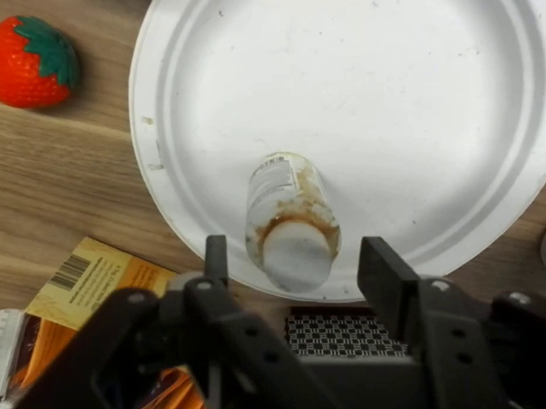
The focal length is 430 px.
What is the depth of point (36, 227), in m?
0.289
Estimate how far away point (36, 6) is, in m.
0.236
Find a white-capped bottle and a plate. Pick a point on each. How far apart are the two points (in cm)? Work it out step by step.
White-capped bottle: pixel (291, 224), depth ≈ 17.5 cm
Plate: pixel (410, 83), depth ≈ 22.8 cm
Gap across the image ≈ 10.1 cm
Depth gap = 22.8 - 17.5 = 5.3 cm
Distance = sqrt(gap across the image^2 + depth gap^2) = sqrt(10.1^2 + 5.3^2) = 11.4 cm
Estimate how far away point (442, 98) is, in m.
0.229
